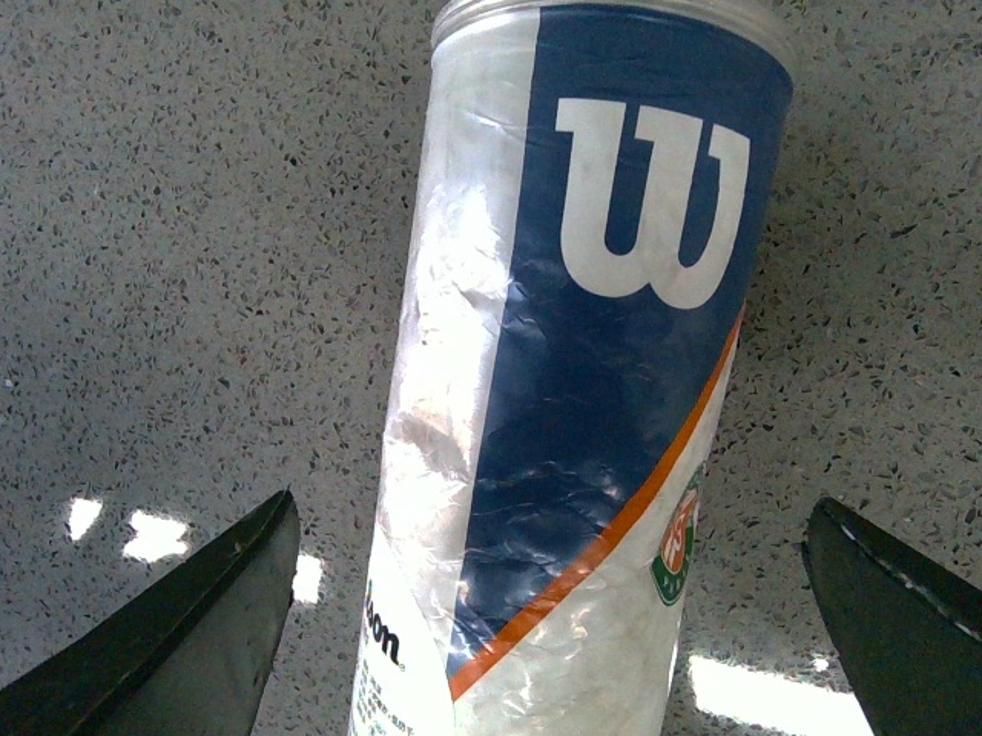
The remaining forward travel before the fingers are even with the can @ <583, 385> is 0.8cm.
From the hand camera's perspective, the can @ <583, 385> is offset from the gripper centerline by 1.9cm up.
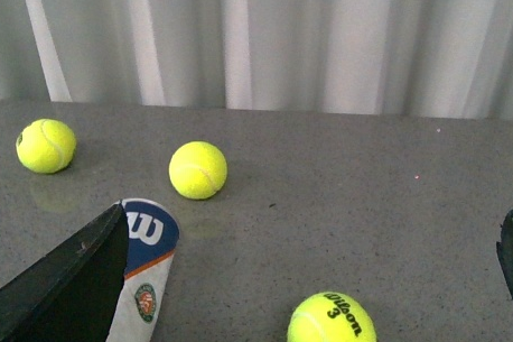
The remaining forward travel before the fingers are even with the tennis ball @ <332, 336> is 11.9cm.
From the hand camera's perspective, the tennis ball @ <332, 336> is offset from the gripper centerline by 22.0cm down.
